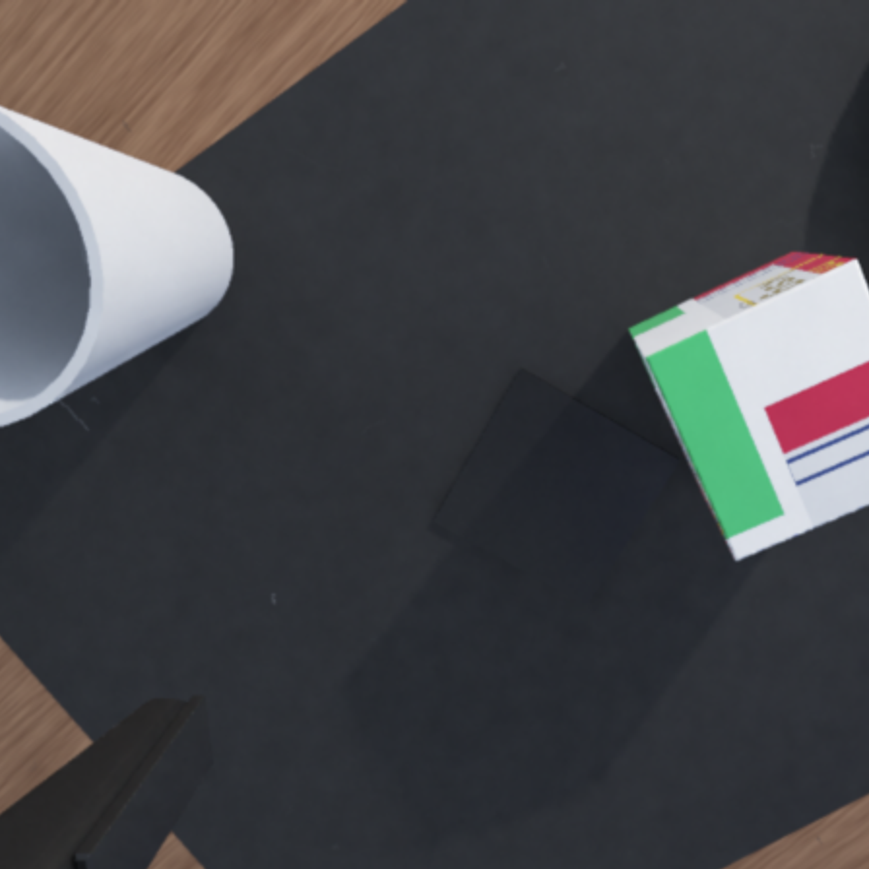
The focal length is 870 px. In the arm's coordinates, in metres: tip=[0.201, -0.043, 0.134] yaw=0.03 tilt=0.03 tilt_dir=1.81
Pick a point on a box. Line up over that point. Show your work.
Box: pixel (784, 398)
Going straight down, the gripper lands at: (564, 398)
Offset right in the picture ≈ 0.063 m
Offset up in the picture ≈ 0.015 m
Picture right, in the arm's axes = (cos(yaw), sin(yaw)) = (cos(0.03), sin(0.03)) = (1.000, 0.030)
Picture up, in the arm's axes = (-sin(yaw), cos(yaw)) = (-0.030, 1.000)
Move = offset right × picture right + offset up × picture up = 0.063 × (1.000, 0.030) + 0.015 × (-0.030, 1.000) = (0.063, 0.017) m
Goal = tip + move = (0.201, -0.043) + (0.063, 0.017) = (0.264, -0.026) m
Distance to move = √(0.063² + 0.017²) = 0.065 m
Lined up before the move (within 0.02 m)? 0.065 ≥ 0.02, so no
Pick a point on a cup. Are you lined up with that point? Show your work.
Cup: pixel (39, 262)
Going straight down, the gripper lands at: (564, 398)
Offset right in the picture ≈ -0.176 m
Offset up in the picture ≈ 0.047 m
Picture right, in the arm's axes = (cos(yaw), sin(yaw)) = (cos(0.03), sin(0.03)) = (1.000, 0.030)
Picture up, in the arm's axes = (-sin(yaw), cos(yaw)) = (-0.030, 1.000)
Move = offset right × picture right + offset up × picture up = -0.176 × (1.000, 0.030) + 0.047 × (-0.030, 1.000) = (-0.177, 0.042) m
Goal = tip + move = (0.201, -0.043) + (-0.177, 0.042) = (0.024, -0.001) m
Distance to move = √((-0.177)² + 0.042²) = 0.182 m
Lined up (within 0.02 m)? 0.182 ≥ 0.02, so no
